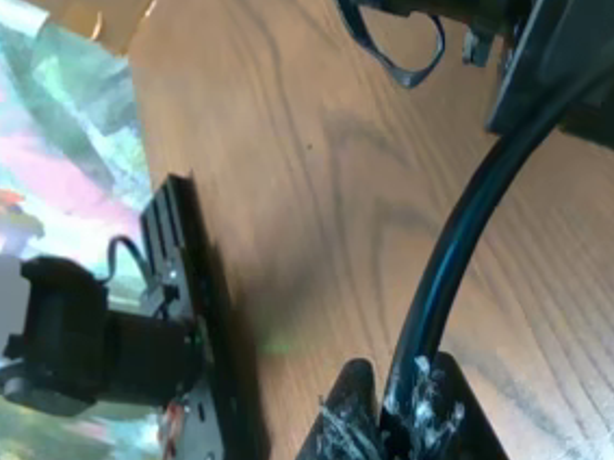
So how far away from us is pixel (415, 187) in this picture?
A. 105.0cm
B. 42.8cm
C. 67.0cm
B.
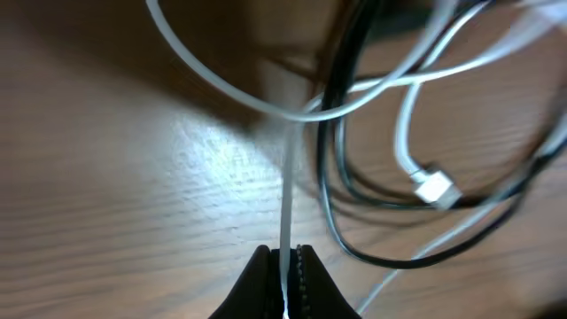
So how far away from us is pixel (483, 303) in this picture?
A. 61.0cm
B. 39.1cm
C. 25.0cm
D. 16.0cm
C.
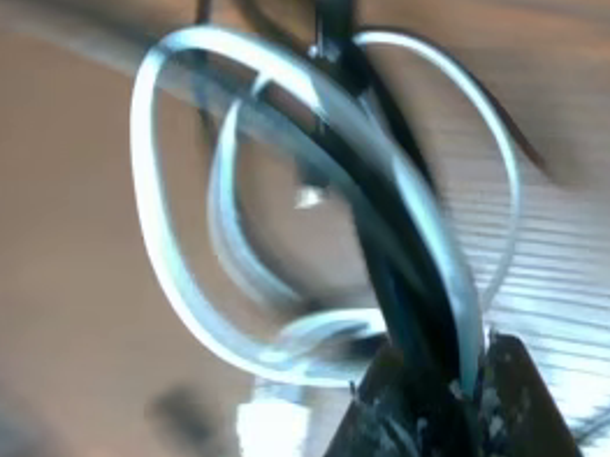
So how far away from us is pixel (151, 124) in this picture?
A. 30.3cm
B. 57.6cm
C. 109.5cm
A.
